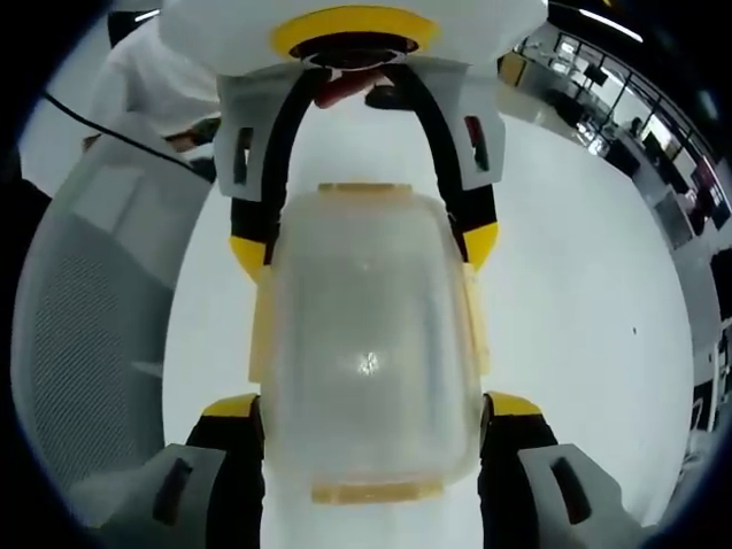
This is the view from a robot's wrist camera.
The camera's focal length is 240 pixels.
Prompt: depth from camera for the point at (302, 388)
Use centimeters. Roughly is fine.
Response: 15 cm from the camera.

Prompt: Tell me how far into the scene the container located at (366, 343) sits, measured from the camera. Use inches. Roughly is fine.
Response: The container located at (366, 343) sits about 6 in away.

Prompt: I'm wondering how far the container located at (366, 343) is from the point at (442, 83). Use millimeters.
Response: The distance is about 156 mm.

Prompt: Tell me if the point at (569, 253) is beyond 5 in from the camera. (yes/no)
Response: yes

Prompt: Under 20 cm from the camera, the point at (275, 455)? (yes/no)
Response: yes

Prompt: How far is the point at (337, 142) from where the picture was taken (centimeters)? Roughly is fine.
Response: The depth is 29 cm.

